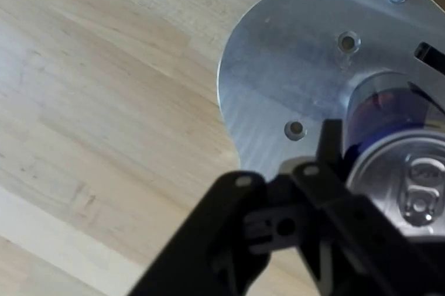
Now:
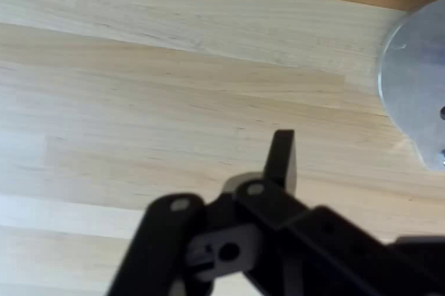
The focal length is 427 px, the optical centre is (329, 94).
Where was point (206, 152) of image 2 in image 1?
out of view
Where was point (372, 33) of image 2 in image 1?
out of view
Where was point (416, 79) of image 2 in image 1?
[269, 68]
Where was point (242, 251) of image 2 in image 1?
on the gripper
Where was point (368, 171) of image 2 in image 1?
[177, 175]
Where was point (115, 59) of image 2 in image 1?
out of view
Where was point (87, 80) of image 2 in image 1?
out of view
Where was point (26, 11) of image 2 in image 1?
out of view
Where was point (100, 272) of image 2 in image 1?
out of view
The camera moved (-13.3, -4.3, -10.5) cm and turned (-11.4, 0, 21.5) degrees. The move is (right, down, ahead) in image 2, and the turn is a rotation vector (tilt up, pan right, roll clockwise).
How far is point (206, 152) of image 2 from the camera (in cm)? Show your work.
Same point in image 1: out of view, so can't triangulate
Depth ~ 41.5 cm
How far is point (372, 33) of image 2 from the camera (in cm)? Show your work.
Same point in image 1: out of view, so can't triangulate
Depth ~ 39.2 cm
